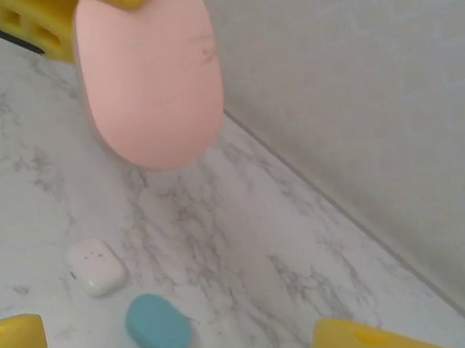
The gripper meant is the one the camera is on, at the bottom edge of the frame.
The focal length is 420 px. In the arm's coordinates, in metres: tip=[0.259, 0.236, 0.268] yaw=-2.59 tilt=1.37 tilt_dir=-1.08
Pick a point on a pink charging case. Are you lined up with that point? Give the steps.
Pink charging case: pixel (147, 61)
Going straight down, the gripper lands: below the image
Offset right in the image ≈ -0.020 m
Offset up in the image ≈ 0.057 m
Image right, in the arm's axes = (cos(yaw), sin(yaw)) = (cos(-2.59), sin(-2.59)) = (-0.852, -0.524)
Image up, in the arm's axes = (-sin(yaw), cos(yaw)) = (0.524, -0.852)
Move = offset right × image right + offset up × image up = -0.020 × (-0.852, -0.524) + 0.057 × (0.524, -0.852) = (0.047, -0.038) m
Target = tip + move = (0.259, 0.236) + (0.047, -0.038) = (0.306, 0.198) m
Length of the move = √(0.047² + (-0.038)²) = 0.060 m
Lined up (within 0.02 m)? 0.060 ≥ 0.02, so no
